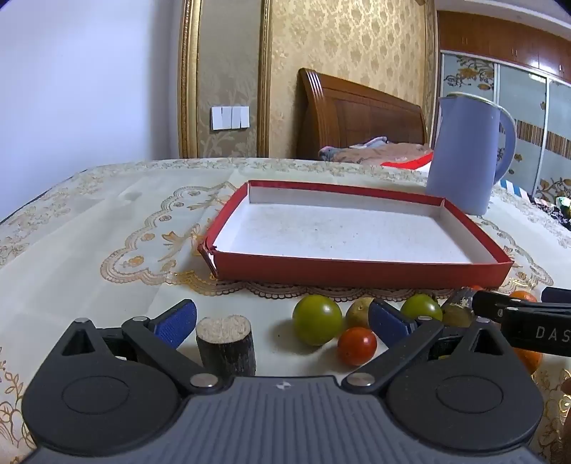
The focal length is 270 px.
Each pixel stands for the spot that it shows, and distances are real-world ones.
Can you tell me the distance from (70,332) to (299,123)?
1.349 metres

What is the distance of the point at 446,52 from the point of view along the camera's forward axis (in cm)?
242.7

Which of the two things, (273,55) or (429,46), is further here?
(429,46)

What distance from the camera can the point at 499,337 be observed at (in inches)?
2.64

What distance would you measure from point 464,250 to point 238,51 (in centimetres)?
101.0

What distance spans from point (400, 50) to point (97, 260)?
2.519 metres

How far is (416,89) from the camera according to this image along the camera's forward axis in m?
2.138

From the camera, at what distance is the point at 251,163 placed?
620 mm

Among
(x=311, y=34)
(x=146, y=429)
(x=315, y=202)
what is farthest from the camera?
(x=311, y=34)

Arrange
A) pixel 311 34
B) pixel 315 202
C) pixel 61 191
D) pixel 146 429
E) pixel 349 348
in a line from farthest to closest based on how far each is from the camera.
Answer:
pixel 311 34
pixel 61 191
pixel 315 202
pixel 349 348
pixel 146 429

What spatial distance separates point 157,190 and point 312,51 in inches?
46.91

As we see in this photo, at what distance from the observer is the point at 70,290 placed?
0.196 metres

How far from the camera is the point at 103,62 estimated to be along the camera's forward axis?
23.20 inches

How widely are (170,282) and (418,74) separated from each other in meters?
2.928

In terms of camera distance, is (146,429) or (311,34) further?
(311,34)

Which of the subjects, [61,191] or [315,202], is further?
[61,191]

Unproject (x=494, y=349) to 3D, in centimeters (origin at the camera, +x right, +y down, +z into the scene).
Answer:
(7.4, 3.9, 6.5)

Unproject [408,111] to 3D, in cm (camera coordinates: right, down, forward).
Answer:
(109.0, -109.2, 195.8)

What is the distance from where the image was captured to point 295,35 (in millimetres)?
1032

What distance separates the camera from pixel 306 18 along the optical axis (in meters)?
1.023

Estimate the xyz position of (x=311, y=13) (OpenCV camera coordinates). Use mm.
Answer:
(152, -1170, 1028)

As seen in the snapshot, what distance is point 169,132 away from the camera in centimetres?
87.0

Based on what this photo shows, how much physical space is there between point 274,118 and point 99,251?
3.494 ft
